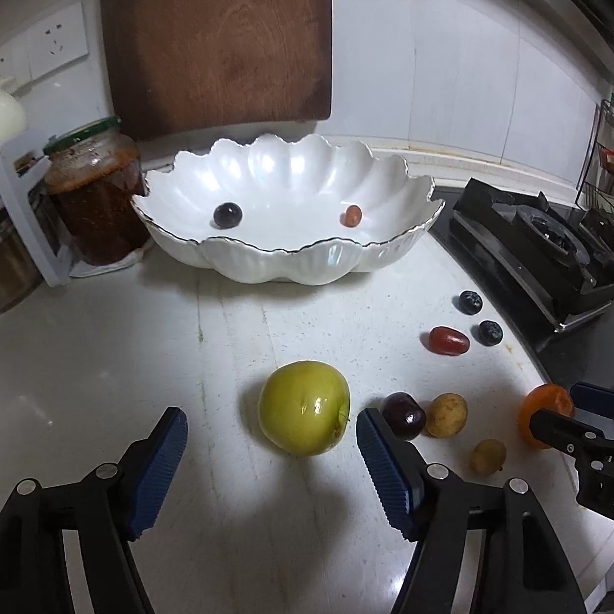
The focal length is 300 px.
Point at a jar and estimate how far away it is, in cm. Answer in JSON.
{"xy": [93, 178], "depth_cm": 20.4}
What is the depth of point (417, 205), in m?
0.24
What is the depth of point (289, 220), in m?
0.30
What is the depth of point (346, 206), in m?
0.31
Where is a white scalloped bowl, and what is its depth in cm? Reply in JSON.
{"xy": [292, 191], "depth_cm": 34.1}
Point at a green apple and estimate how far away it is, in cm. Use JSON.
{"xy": [306, 399], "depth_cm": 13.1}
